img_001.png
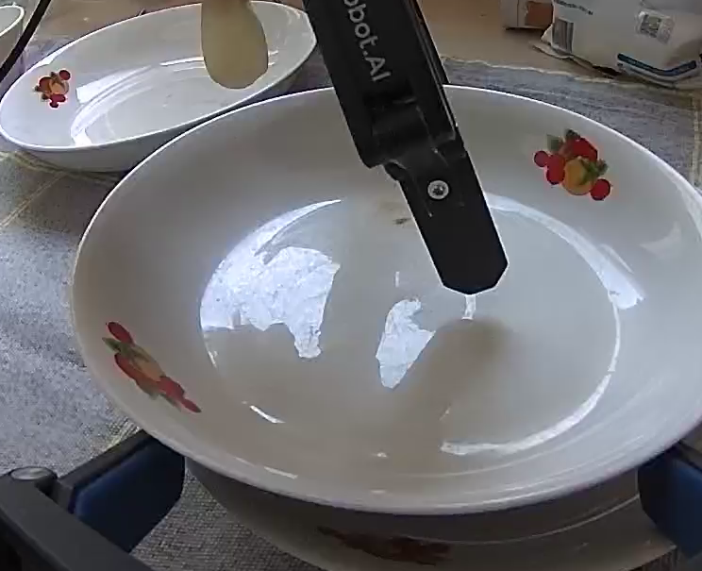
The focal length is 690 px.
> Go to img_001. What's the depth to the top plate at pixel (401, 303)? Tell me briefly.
Approximately 18.2 centimetres.
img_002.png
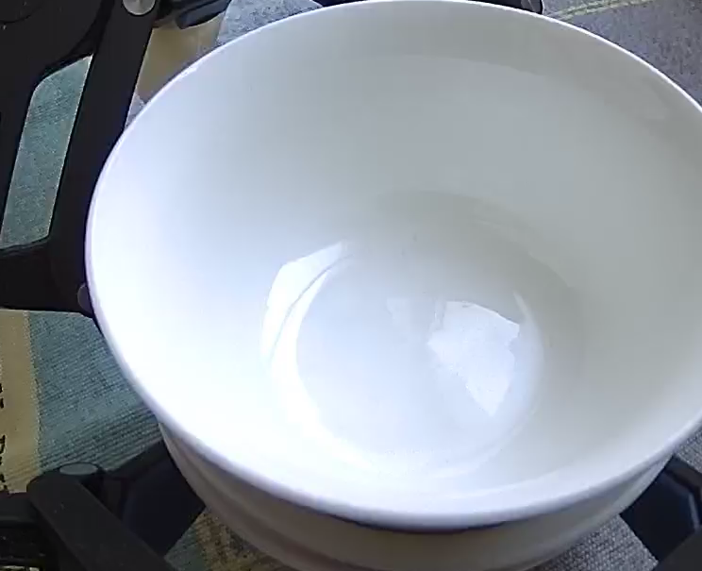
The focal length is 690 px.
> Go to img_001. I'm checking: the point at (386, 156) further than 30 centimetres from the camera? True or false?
False.
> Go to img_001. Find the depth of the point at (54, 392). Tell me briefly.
22.8 centimetres or so.
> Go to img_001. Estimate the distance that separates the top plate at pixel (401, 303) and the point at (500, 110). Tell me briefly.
8.1 centimetres or so.
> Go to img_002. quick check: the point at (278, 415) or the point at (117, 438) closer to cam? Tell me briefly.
It's the point at (278, 415).
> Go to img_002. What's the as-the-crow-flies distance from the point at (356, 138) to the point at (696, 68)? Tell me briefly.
About 18.4 centimetres, straight-line.
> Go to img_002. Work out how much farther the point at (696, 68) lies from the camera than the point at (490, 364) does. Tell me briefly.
11.9 centimetres more distance.
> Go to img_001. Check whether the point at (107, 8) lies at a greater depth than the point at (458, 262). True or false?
True.
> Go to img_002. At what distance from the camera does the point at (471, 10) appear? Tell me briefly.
Around 12.7 centimetres.
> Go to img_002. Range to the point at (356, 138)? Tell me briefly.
13.7 centimetres from the camera.
